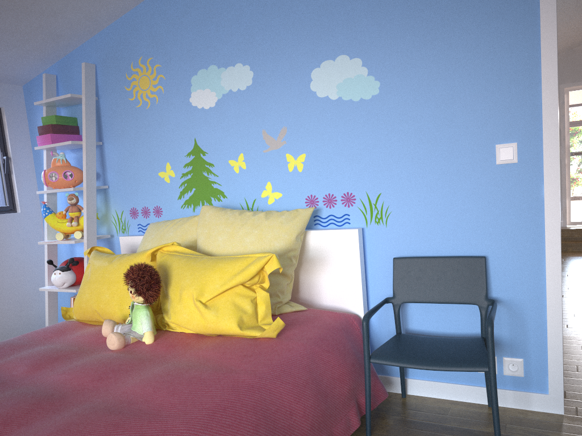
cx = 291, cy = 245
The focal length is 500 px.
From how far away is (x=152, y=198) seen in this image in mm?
2995

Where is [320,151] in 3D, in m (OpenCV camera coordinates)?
(0.14, -0.46, 2.43)

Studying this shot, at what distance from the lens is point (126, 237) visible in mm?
3028

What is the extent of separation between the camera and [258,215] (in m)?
2.37

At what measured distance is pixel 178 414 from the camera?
1.39 metres

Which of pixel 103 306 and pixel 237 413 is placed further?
pixel 103 306

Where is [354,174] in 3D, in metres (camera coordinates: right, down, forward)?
(0.30, -0.34, 2.37)

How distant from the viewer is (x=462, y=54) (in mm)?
2062

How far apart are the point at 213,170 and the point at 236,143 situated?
0.69 ft

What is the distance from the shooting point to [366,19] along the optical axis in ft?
7.31

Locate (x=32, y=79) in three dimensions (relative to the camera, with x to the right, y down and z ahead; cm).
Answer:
(-171, -110, 334)

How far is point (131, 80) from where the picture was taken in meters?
2.93

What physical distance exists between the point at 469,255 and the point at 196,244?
1291 mm

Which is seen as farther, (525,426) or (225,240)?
(225,240)

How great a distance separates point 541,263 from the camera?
6.69ft

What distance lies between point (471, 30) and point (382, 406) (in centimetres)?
165

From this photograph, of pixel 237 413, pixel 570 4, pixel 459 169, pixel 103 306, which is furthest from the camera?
pixel 570 4

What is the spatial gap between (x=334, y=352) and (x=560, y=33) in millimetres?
6132

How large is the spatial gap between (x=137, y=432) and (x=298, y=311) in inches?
42.8

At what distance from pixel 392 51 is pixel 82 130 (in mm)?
1856

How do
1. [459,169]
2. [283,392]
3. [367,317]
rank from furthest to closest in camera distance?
[459,169] → [367,317] → [283,392]

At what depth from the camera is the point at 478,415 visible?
83.9 inches

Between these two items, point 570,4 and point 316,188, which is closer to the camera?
point 316,188
